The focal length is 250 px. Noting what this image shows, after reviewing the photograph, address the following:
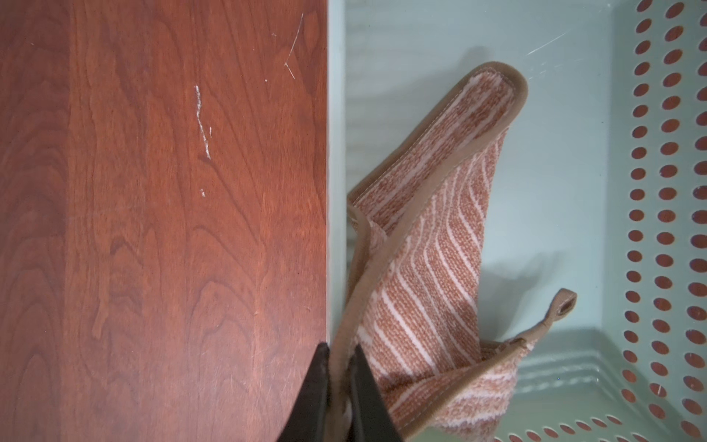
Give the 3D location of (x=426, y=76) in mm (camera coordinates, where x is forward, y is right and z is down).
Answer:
(155, 51, -83)

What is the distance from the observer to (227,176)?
0.194 meters

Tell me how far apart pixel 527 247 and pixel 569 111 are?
86mm

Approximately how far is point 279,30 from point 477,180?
0.591 feet

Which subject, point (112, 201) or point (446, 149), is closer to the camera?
point (446, 149)

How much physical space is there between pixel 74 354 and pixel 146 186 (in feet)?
0.435

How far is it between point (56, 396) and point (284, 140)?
254mm

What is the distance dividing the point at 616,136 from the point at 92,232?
37.5 centimetres

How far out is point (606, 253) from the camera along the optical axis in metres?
0.164

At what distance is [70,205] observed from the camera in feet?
0.617

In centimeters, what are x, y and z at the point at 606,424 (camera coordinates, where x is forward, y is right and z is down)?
(17.4, 18.4, 13.5)

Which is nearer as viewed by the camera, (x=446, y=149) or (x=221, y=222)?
(x=446, y=149)

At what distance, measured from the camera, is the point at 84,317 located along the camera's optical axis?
0.623 ft

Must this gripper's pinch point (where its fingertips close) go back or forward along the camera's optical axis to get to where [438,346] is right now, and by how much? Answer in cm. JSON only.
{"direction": "forward", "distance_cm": 3.9}

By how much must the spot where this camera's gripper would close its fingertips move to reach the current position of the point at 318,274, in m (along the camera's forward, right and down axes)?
(0.103, -0.022, -0.009)

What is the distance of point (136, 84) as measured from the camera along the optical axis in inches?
7.45

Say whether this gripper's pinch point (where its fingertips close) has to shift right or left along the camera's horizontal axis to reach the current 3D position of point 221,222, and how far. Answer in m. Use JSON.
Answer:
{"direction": "left", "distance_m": 0.098}

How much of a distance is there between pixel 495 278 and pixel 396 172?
9.6cm

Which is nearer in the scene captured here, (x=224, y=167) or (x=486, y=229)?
(x=486, y=229)

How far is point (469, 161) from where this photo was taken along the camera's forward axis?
0.148 metres

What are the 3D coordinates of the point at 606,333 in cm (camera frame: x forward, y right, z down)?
(18.1, 19.2, 7.8)

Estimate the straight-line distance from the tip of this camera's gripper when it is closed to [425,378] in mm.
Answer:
57

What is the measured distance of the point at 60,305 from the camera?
189 millimetres

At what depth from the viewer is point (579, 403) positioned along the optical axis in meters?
0.185

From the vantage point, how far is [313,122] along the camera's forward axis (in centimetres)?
19.5
